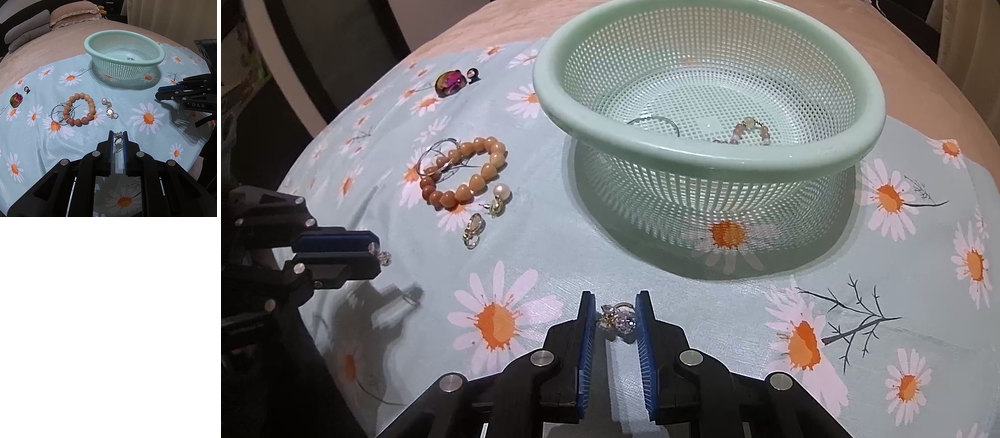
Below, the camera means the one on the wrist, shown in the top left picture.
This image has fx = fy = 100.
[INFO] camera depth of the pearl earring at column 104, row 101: 20.0 centimetres
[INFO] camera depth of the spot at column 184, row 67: 29.2 centimetres
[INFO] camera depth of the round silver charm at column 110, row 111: 19.2 centimetres
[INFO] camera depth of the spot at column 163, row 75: 25.7 centimetres
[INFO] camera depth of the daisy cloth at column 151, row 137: 16.5 centimetres
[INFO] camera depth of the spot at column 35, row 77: 25.6 centimetres
